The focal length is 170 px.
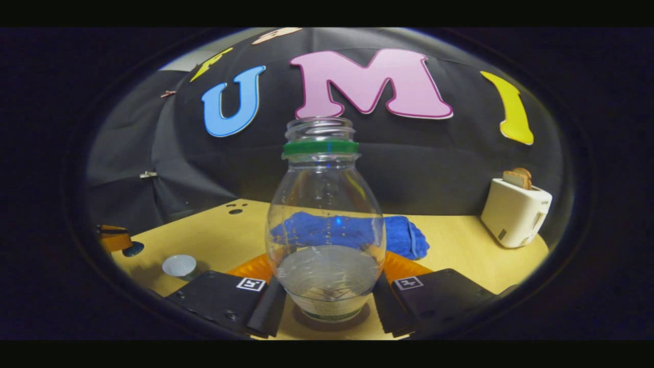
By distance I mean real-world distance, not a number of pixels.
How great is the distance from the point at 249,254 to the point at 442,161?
0.51 metres

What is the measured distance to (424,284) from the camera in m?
0.06

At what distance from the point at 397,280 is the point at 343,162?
3.27 inches

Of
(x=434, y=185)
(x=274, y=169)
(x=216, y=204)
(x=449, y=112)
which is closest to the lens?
(x=449, y=112)

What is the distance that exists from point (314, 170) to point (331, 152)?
0.042 feet

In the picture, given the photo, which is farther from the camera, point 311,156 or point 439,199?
point 439,199

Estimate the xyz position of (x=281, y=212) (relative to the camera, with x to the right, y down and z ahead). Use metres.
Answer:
(-0.024, 0.014, 0.080)

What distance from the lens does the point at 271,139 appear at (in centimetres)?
42.3

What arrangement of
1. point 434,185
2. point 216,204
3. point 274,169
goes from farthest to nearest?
point 216,204 > point 274,169 > point 434,185

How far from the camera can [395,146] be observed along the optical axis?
348 millimetres

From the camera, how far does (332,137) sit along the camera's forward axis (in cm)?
7.8

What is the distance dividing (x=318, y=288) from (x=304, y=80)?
1.461ft

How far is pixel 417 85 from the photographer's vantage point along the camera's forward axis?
0.26 meters

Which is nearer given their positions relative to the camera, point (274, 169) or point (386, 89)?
point (386, 89)

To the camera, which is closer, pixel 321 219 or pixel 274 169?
pixel 321 219

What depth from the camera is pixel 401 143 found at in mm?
341

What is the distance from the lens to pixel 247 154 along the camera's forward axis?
0.48 m

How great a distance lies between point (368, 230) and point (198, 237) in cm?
50.4

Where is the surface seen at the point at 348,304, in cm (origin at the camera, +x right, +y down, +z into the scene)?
(1.3, 8.7, 8.1)

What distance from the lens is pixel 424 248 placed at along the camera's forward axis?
0.868 ft

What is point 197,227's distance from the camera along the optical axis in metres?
0.41

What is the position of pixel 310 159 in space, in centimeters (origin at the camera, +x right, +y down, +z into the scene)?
(-0.8, -1.6, 7.7)

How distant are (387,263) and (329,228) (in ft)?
0.22
